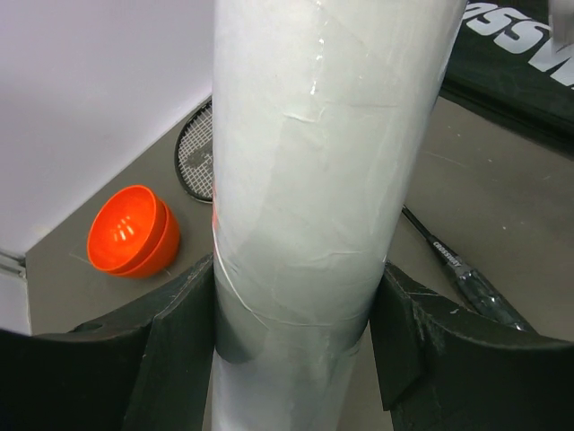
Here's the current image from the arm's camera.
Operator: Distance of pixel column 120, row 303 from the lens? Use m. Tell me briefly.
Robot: It's 0.475 metres away.
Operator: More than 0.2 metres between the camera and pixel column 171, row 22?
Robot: yes
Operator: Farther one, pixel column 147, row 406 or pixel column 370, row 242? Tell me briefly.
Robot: Pixel column 370, row 242 is more distant.
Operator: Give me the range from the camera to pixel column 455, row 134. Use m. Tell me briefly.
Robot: Around 0.393 metres.
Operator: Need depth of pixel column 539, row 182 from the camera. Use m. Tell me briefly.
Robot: Roughly 0.331 metres.
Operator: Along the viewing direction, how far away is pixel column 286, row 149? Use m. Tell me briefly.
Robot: 0.081 metres or so.
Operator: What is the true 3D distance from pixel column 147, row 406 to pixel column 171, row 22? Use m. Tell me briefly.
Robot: The distance is about 0.632 metres.
